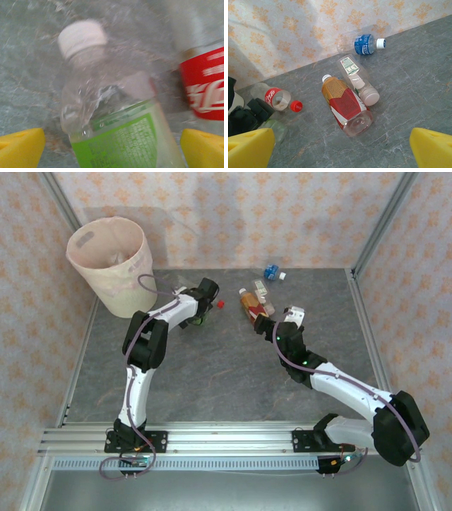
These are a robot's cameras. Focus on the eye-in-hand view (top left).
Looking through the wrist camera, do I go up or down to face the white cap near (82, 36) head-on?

up

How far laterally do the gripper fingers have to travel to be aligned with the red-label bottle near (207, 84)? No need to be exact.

2 in right

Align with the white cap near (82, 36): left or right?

left

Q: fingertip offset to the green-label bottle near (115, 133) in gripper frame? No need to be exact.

0 in right, 1 in up and 1 in back

